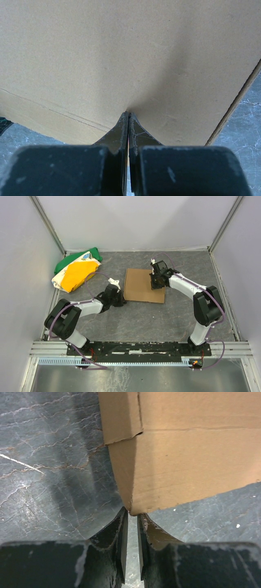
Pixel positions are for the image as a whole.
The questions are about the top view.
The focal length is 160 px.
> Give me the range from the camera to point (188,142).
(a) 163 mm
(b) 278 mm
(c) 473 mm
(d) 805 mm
(a)
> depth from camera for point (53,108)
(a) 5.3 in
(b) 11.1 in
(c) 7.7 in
(c)
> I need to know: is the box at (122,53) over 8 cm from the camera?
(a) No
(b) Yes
(b)
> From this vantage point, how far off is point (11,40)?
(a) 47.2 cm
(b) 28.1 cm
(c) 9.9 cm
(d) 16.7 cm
(d)
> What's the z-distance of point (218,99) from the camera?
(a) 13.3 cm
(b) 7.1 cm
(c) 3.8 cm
(a)
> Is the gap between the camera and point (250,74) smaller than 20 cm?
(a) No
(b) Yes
(b)
